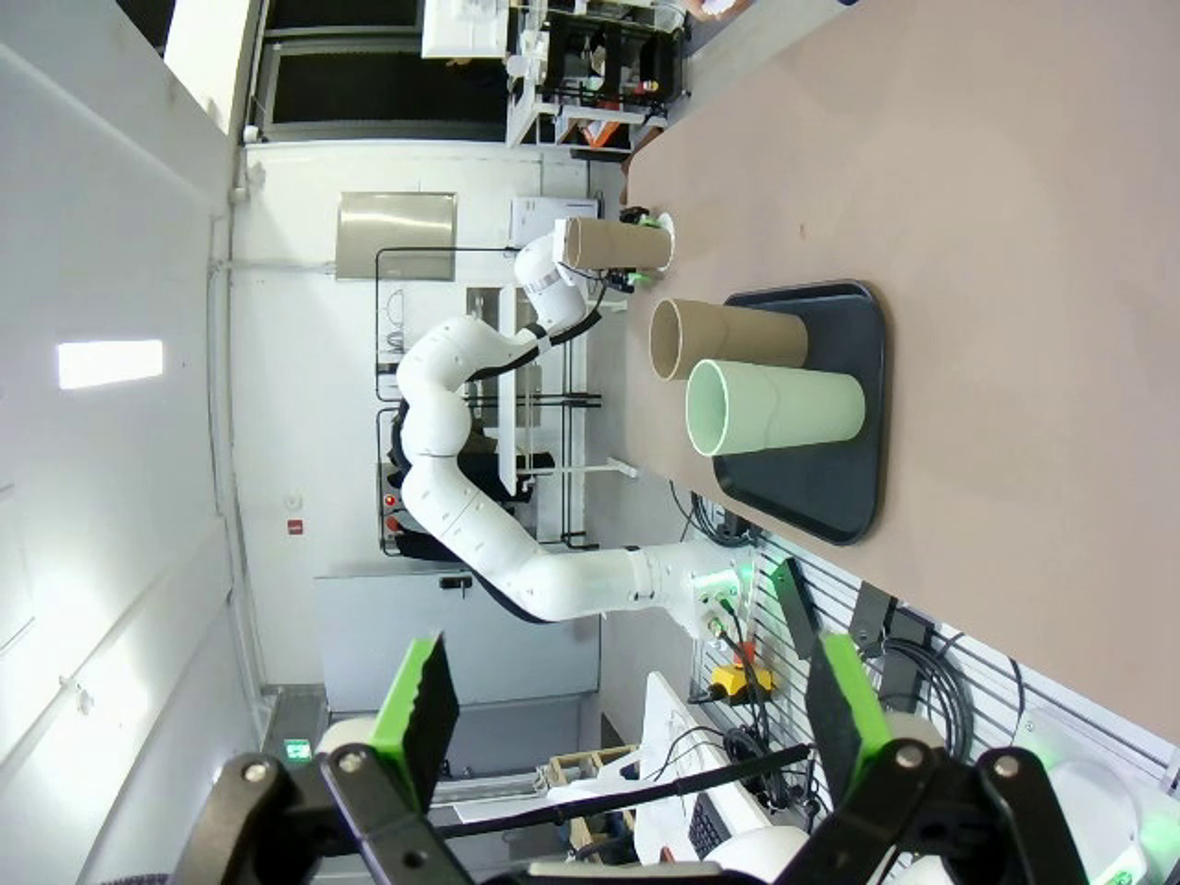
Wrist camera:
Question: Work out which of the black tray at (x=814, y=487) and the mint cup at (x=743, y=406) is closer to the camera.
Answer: mint cup

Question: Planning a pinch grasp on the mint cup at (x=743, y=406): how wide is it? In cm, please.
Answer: 7.2

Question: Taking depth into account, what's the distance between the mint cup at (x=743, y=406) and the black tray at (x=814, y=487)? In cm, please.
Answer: 19.9

